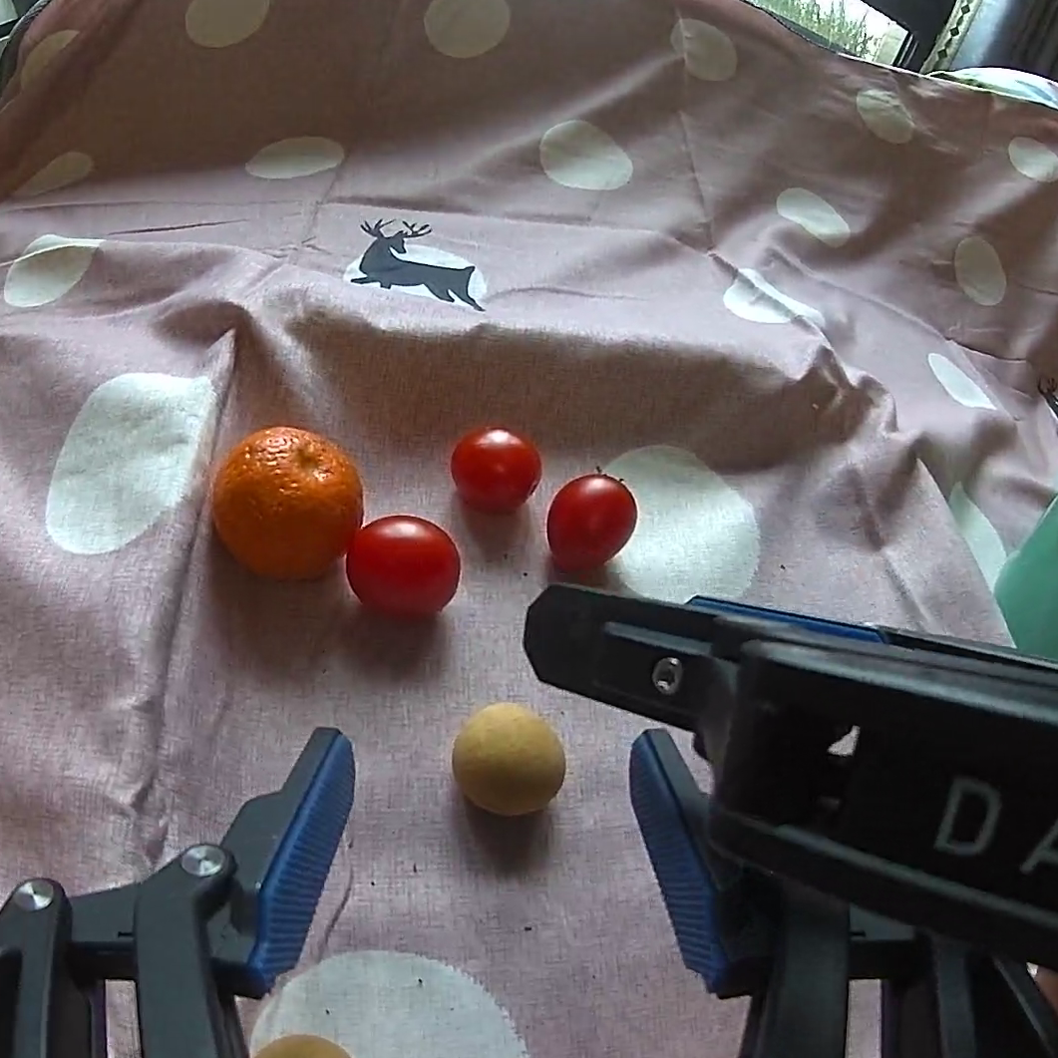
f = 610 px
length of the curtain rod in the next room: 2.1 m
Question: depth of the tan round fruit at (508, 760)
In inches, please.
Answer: It's roughly 5.3 inches from the lens.

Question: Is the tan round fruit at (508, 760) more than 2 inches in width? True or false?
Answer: false

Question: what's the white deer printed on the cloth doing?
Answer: the deer is actually black, and it's leaping

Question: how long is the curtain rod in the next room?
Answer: 2.1 m

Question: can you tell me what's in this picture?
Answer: a gripper with blue-lined fingers is over a pinkish spotted cloth with some small round fruits and tomatoes on it.

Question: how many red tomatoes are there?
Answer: three

